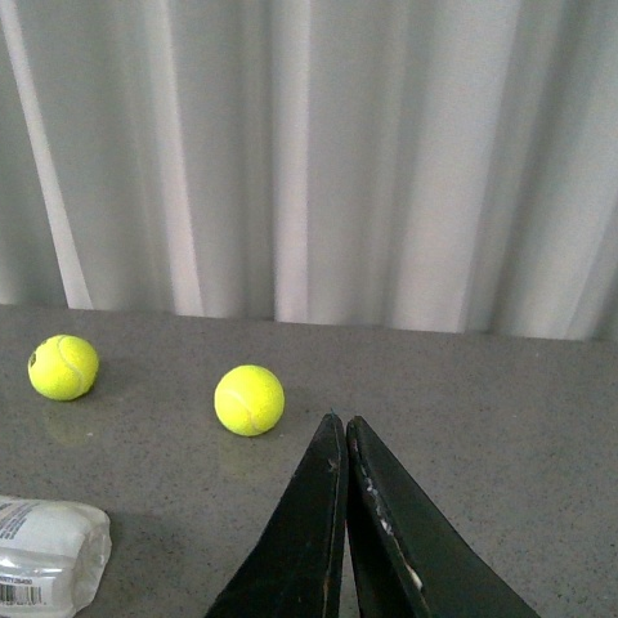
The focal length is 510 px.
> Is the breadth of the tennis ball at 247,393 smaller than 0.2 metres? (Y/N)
Y.
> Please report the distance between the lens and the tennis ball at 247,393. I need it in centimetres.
48.5
